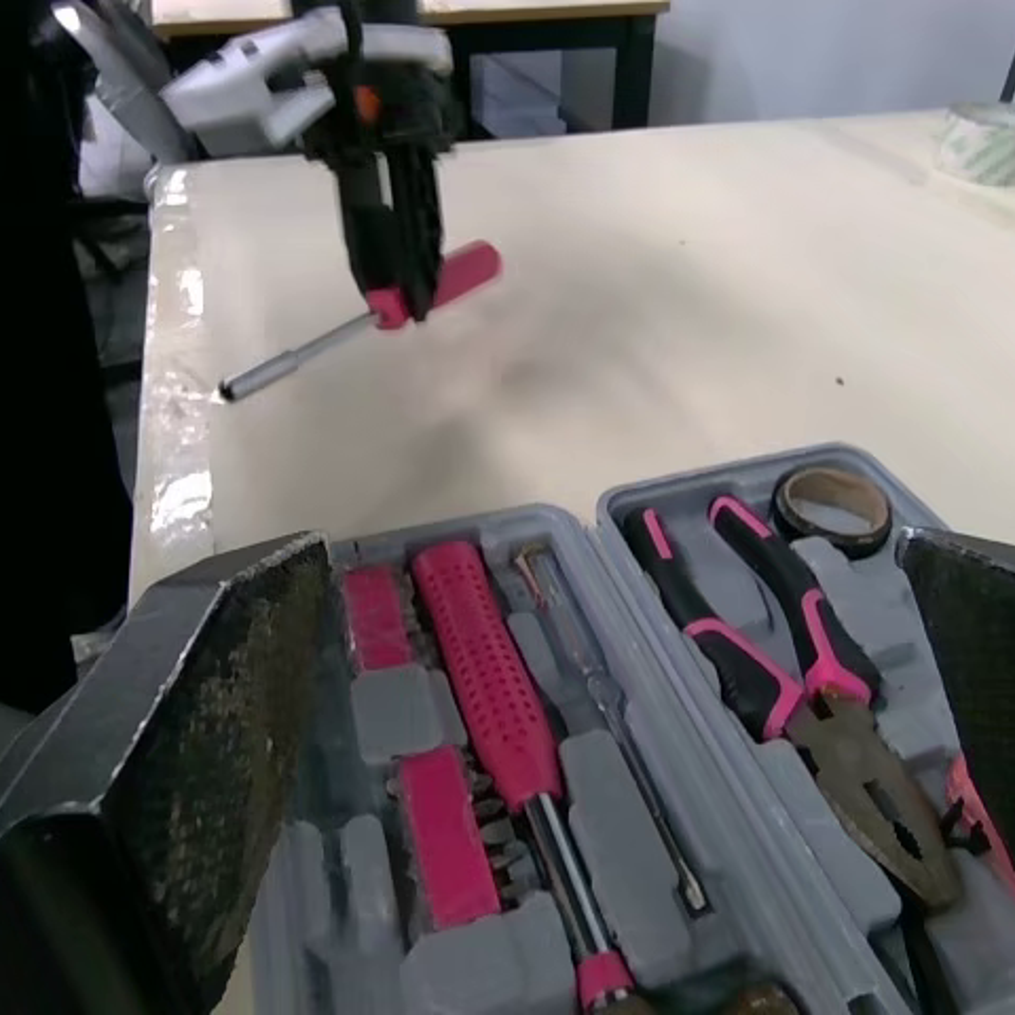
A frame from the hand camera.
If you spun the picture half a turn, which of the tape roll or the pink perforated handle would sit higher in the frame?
the pink perforated handle
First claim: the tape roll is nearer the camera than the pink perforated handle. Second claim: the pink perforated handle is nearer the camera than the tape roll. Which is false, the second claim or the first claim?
the first claim
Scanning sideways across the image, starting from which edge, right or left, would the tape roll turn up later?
left
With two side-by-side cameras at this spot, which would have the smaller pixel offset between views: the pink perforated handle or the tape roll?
the tape roll
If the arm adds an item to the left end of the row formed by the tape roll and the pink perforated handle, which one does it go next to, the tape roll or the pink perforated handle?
the pink perforated handle
